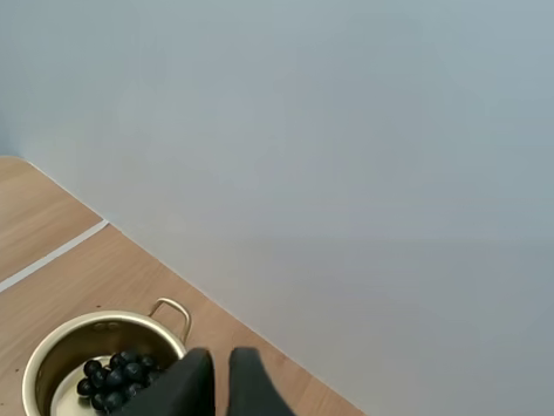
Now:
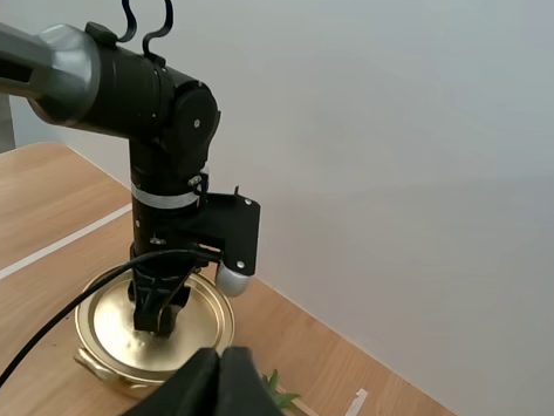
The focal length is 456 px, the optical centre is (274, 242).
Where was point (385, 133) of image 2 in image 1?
[357, 183]
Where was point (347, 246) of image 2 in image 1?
[317, 291]
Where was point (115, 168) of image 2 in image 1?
[77, 186]
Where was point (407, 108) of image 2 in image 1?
[380, 160]
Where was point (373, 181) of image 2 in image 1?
[343, 230]
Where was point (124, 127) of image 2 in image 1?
moved
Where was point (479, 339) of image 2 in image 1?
[453, 394]
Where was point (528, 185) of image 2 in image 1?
[509, 253]
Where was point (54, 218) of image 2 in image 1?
[8, 249]
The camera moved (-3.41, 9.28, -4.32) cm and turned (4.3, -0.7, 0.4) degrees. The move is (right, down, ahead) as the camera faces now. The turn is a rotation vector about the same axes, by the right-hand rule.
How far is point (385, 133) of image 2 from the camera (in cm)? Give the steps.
In image 1: (357, 183)
Lens distortion: small
With the camera's turn undone = (357, 183) rotated by (-4.3, 0.7, -0.4) degrees = (362, 217)
Disparity in y = 217 - 133 = 84 px
Pixels from centre = 217 - 242 = -25 px
Depth = (focal length * move down - pixels from centre * move ahead) / disparity = (456 * 9.28 - (-25) * (-4.32)) / 84 = (4231.68 - 108) / 84 = 4123.68 / 84 = 49.1 cm
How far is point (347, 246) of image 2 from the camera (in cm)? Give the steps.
In image 1: (317, 291)
Lens distortion: small
With the camera's turn undone = (317, 291) rotated by (-4.3, 0.7, -0.4) degrees = (324, 326)
Disparity in y = 326 - 246 = 80 px
Pixels from centre = 326 - 242 = 84 px
Depth = (focal length * move down - pixels from centre * move ahead) / disparity = (456 * 9.28 - 84 * (-4.32)) / 80 = (4231.68 - (-362.88)) / 80 = 4594.56 / 80 = 57.4 cm
